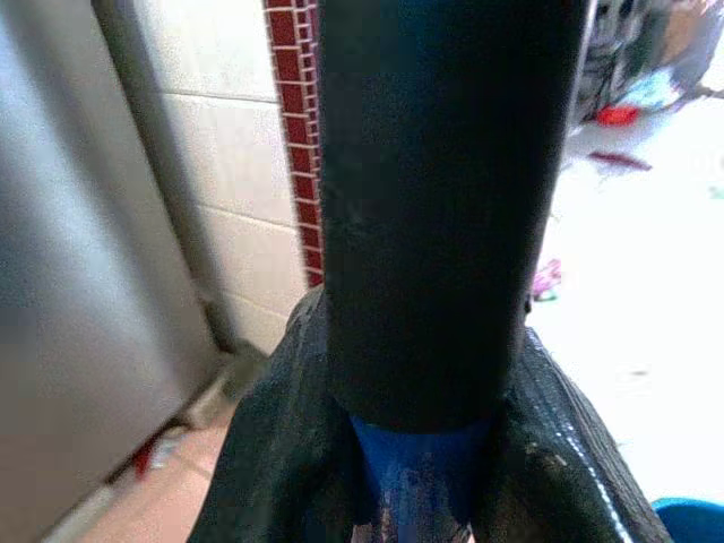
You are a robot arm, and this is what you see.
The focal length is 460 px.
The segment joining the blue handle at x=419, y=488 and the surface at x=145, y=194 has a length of 91.2 centimetres.
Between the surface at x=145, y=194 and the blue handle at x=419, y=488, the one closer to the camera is the blue handle at x=419, y=488.
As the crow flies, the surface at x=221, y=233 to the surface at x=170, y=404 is 39.0 centimetres.
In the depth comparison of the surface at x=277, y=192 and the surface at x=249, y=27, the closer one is the surface at x=249, y=27.
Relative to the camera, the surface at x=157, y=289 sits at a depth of 92.1 centimetres.
